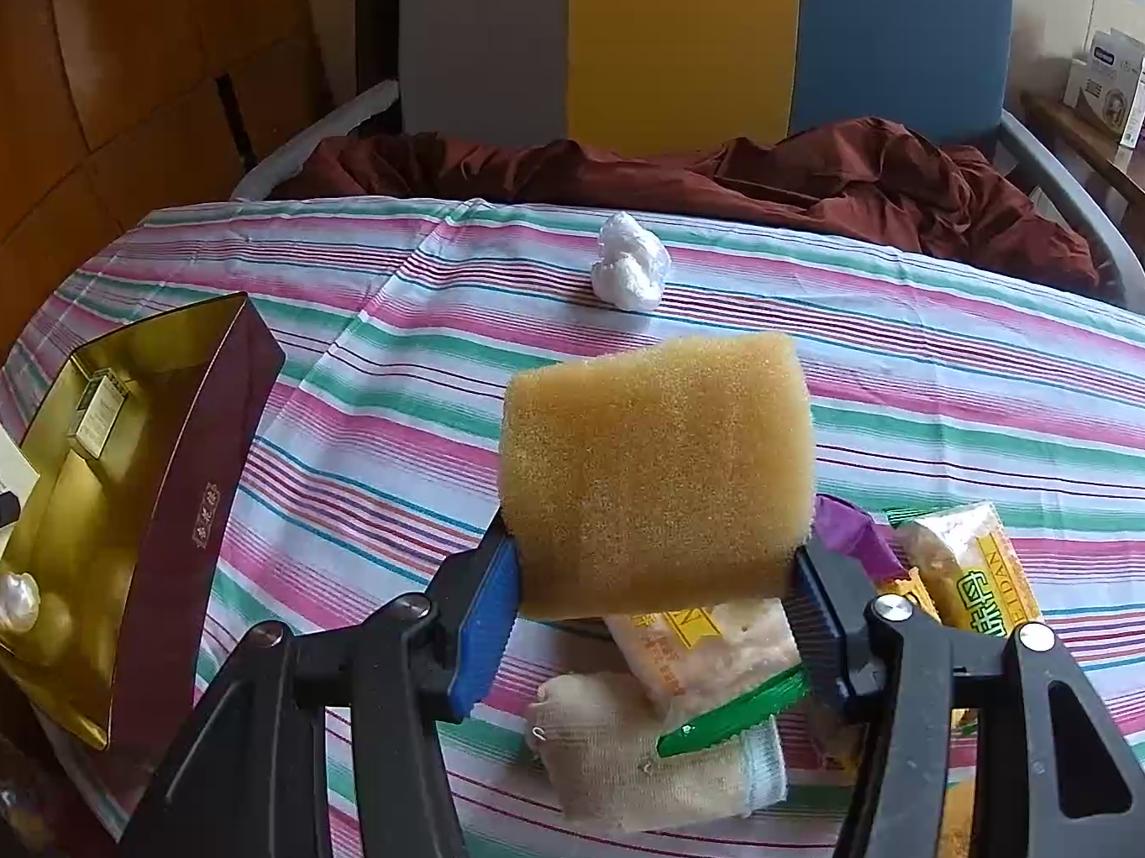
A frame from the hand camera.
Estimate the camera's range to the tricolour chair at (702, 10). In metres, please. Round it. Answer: about 0.67 m
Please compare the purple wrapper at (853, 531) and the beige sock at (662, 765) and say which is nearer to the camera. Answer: the beige sock
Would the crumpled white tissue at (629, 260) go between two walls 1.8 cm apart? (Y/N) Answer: N
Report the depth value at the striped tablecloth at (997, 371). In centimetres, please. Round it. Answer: about 27 cm
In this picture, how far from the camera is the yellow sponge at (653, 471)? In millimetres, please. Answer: about 99 mm
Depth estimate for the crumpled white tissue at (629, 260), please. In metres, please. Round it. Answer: about 0.28 m
